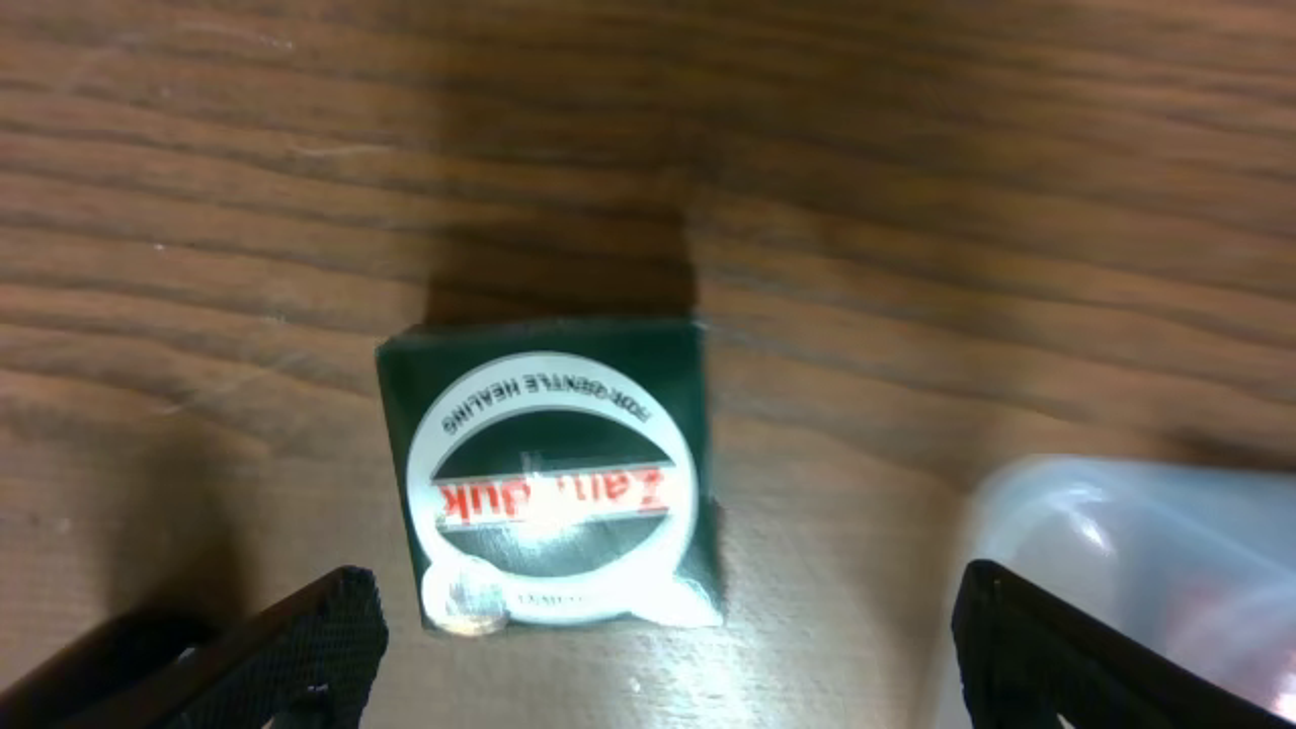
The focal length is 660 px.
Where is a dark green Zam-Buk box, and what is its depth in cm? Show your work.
Pixel: (547, 414)
Edge pixels: (401, 489), (708, 467)
Size in pixels = √((708 - 401)² + (489 - 467)²) = 308 px
Actual size ≈ 6.0 cm
Distance from the camera = focal length · actual size / size in pixels = 660 · 6.0 / 308 = 12.9 cm
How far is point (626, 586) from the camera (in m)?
0.13
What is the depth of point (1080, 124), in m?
0.14
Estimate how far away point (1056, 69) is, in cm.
13.7
